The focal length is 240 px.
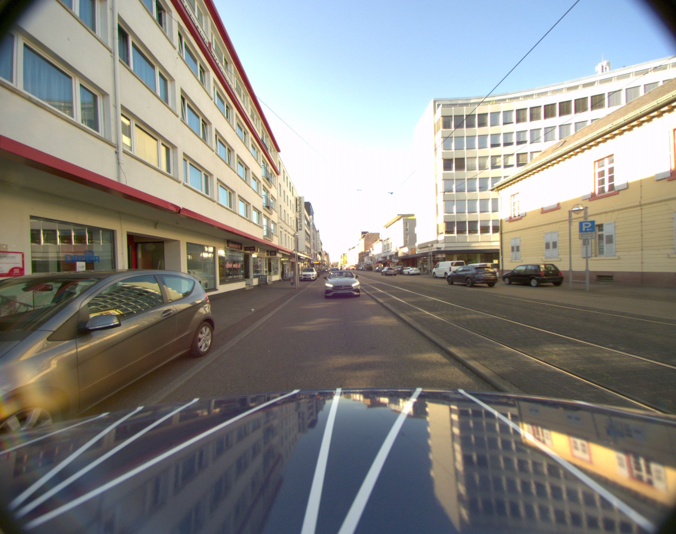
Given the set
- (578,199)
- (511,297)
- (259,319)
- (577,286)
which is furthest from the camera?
(578,199)

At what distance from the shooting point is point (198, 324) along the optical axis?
417 centimetres

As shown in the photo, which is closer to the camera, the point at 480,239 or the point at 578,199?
the point at 578,199

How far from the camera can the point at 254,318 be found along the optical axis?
8.21 meters

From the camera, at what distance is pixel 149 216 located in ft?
23.7

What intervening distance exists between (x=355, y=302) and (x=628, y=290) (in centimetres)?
1413

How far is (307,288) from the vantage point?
64.6 feet

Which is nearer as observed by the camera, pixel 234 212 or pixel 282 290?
pixel 234 212

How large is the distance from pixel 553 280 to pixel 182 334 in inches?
735

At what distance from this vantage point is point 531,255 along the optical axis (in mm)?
19924

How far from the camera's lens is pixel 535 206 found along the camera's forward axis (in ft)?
63.5

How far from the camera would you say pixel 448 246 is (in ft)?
118

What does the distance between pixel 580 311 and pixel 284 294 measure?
1374cm

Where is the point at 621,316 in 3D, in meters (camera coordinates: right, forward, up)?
(7.94, 6.67, -1.30)

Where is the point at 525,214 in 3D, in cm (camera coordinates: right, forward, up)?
(1590, 2029, 466)

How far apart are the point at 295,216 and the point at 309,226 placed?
27.1 metres

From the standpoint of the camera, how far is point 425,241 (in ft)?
141

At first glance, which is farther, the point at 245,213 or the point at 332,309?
the point at 245,213

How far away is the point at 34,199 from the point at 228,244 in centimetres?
916

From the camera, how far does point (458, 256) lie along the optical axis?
4272 cm

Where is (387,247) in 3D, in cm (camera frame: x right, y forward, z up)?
(1507, 7411, 677)

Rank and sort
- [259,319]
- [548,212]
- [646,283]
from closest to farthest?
[259,319]
[646,283]
[548,212]

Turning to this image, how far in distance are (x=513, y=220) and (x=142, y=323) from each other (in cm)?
2680
